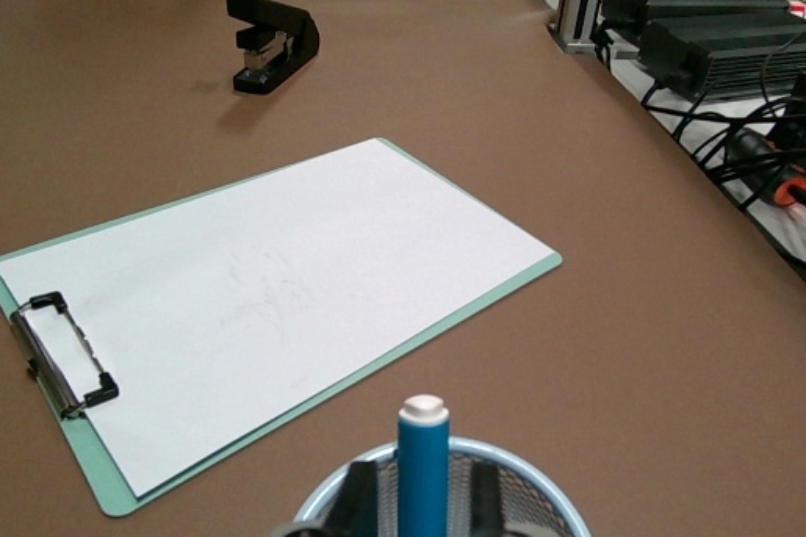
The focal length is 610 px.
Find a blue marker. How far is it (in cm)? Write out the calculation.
Pixel: (423, 425)
Edges: (398, 523), (446, 523)
Size in pixels = 446 − 398 = 48 px
Actual size ≈ 1.4 cm
Depth = focal length × actual size / size in pixels = 610 × 1.4 / 48 = 17.8 cm
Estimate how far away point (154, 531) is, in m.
0.260
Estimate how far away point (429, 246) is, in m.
0.432
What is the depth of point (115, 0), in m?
0.775
